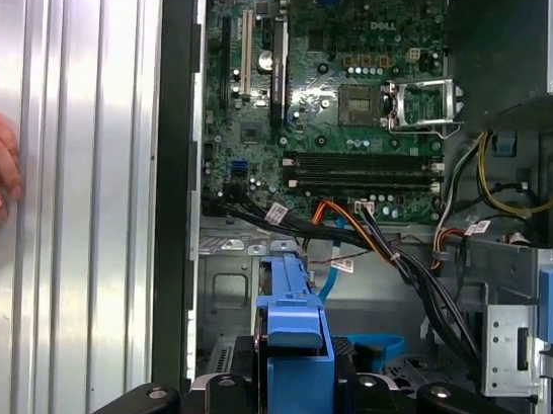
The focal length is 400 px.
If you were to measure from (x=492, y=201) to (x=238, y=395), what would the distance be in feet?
1.171

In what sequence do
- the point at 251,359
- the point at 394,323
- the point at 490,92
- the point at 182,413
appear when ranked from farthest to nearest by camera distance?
1. the point at 394,323
2. the point at 490,92
3. the point at 251,359
4. the point at 182,413

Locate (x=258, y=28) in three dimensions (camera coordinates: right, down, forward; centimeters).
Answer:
(-1.8, -18.2, 40.6)

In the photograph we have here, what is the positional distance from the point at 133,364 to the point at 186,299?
0.224m

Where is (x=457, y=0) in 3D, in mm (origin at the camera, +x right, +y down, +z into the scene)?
(184, -210, 408)

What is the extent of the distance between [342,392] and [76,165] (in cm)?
39.5

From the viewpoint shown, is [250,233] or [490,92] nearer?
[490,92]

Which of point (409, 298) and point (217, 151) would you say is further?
point (409, 298)

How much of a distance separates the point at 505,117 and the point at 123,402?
0.359m

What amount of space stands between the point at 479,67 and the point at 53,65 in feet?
1.408

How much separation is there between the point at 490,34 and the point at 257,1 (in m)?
0.223

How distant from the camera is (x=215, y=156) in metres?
0.404

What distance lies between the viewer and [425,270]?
1.154ft

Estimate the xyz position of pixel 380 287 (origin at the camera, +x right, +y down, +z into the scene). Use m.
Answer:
(0.110, 0.086, 0.431)

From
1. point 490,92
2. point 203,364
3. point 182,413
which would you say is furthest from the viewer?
point 203,364

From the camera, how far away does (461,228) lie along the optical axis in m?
0.423

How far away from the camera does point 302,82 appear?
41.2cm

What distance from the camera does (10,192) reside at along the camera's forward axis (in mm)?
409

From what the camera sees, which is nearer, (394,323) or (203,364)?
(203,364)

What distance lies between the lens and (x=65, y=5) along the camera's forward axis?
0.422 meters

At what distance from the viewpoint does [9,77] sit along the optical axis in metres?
0.420

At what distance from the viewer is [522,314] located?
0.270 meters

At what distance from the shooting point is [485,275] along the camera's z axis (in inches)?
13.13
